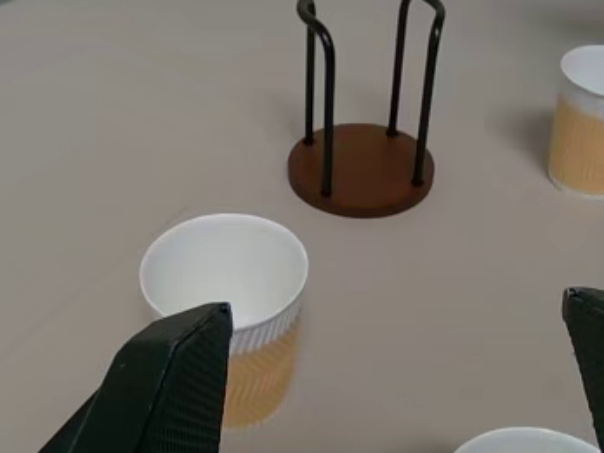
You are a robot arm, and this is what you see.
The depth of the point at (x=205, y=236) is 313 mm.
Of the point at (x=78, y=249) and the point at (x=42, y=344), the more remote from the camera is the point at (x=78, y=249).
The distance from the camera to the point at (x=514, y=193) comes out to 446 mm.
